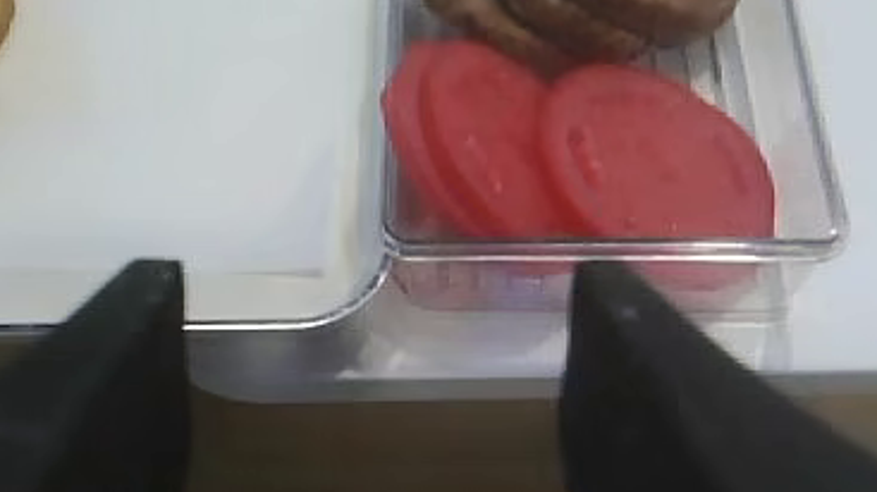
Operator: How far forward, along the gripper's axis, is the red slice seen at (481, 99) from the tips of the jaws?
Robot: 24.2 centimeters
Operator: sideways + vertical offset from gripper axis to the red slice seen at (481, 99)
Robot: 3.5 centimeters to the right and 6.7 centimeters down
